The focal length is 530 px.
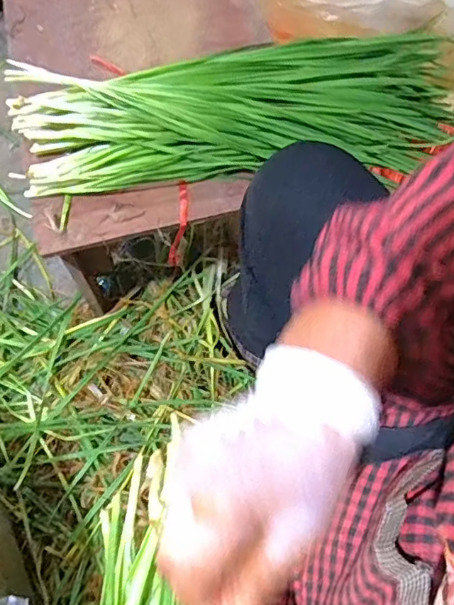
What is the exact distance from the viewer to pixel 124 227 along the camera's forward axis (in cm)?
58.3

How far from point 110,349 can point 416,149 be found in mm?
494

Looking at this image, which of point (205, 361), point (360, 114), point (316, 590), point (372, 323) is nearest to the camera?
point (372, 323)

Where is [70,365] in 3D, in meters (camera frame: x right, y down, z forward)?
(-0.230, 0.093, 0.779)

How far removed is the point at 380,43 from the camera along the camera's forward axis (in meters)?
0.672

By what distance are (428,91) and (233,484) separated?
642mm

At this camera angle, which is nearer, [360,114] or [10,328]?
[360,114]

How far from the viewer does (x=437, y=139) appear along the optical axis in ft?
2.237

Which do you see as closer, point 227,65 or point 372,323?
point 372,323

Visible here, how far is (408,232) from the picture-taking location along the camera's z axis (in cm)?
28.1

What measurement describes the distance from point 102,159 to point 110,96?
2.50 inches

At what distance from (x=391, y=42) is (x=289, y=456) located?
0.608m

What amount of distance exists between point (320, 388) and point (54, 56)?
0.600 metres

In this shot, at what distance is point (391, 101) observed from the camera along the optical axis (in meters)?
0.660

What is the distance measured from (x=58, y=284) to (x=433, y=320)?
2.396 ft

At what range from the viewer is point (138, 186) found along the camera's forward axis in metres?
0.592

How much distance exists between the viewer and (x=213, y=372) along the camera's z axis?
781 millimetres

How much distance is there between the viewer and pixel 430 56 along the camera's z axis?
2.359ft

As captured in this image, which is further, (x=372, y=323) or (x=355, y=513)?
(x=355, y=513)

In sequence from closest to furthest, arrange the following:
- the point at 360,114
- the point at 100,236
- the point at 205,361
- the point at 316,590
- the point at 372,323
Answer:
the point at 372,323 < the point at 316,590 < the point at 100,236 < the point at 360,114 < the point at 205,361

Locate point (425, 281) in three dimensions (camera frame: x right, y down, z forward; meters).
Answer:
(0.094, -0.010, 0.255)

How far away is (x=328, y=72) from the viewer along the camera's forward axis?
0.636 m

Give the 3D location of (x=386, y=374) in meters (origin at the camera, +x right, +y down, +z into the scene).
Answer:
(0.079, 0.036, 0.264)
